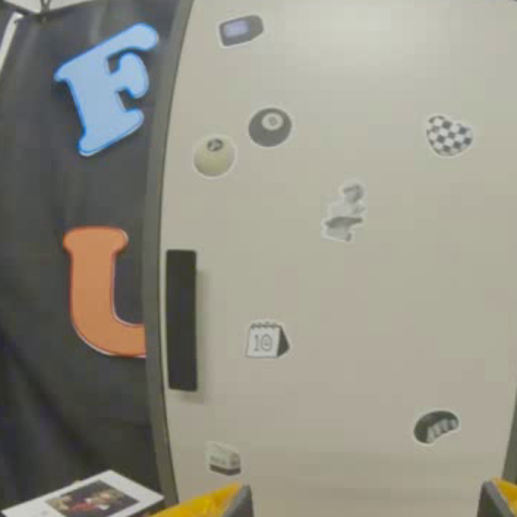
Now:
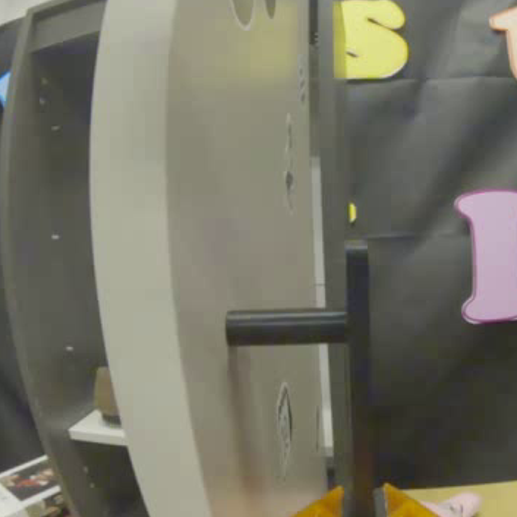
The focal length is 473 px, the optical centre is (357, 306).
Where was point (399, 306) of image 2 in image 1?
hidden
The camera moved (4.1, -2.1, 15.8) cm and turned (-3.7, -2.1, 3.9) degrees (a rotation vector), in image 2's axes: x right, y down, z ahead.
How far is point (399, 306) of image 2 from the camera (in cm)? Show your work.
Match in image 1: hidden, so can't triangulate
Depth ≈ 46.7 cm
